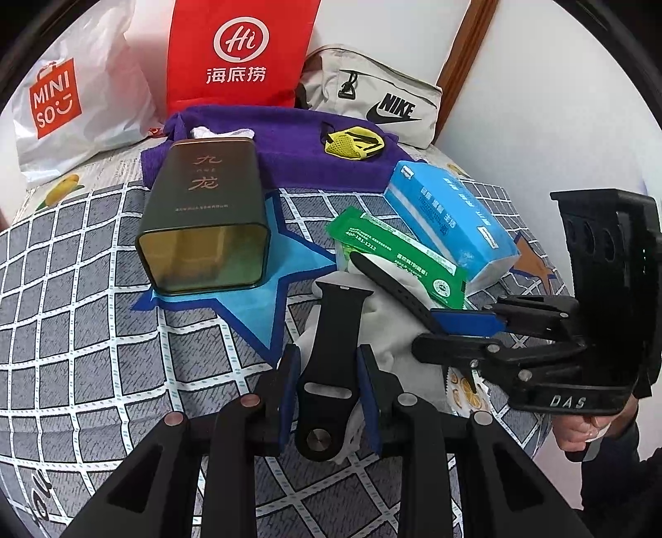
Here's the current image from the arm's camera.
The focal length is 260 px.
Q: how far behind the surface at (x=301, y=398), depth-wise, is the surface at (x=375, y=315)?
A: Around 36 millimeters.
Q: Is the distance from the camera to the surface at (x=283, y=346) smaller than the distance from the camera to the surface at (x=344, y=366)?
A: Nope.
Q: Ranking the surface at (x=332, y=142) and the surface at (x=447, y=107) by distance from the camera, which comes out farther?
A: The surface at (x=447, y=107).
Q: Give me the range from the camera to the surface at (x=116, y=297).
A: Around 133 millimeters.
